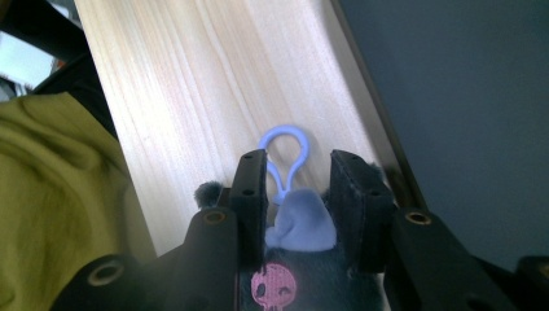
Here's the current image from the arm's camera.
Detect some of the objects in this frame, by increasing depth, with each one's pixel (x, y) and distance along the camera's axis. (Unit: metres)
- dark gray panel: [462, 87]; 0.131 m
- olive green cloth: [67, 196]; 0.244 m

